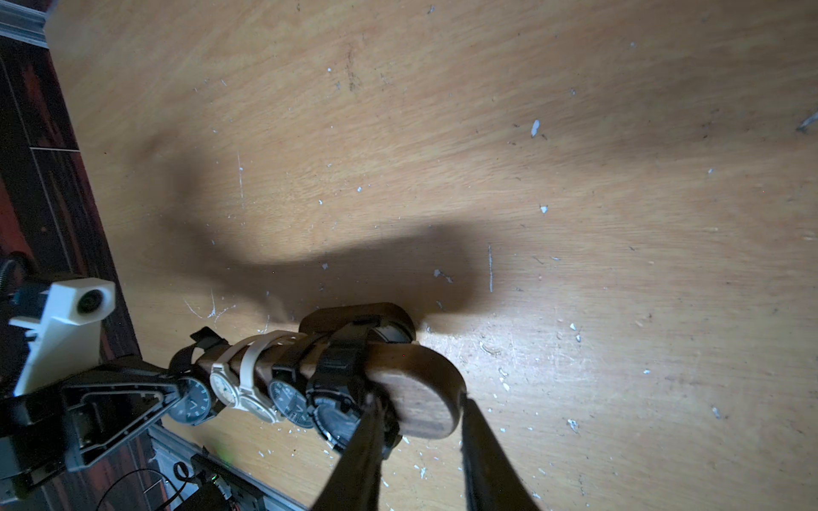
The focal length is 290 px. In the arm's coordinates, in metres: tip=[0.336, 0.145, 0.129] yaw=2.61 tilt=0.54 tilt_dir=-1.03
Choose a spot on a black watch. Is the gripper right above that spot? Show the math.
Black watch: at (288, 386)
Going straight down, the gripper lands at: (497, 297)
Gap right in the image: about -0.102 m
Gap up in the image: about -0.041 m
Image right, in the arm's axes = (cos(yaw), sin(yaw)) = (cos(2.61), sin(2.61)) = (-0.862, 0.507)
Image up, in the arm's axes = (-sin(yaw), cos(yaw)) = (-0.507, -0.862)
Move = gap right * image right + gap up * image up = -0.102 * (-0.862, 0.507) + (-0.041) * (-0.507, -0.862) = (0.109, -0.016) m
Target = tip + move = (0.336, 0.145) + (0.109, -0.016) = (0.445, 0.129) m
Distance to move = sqrt(0.109^2 + (-0.016)^2) = 0.110 m
Lined up (within 0.02 m)? 0.110 >= 0.02, so no
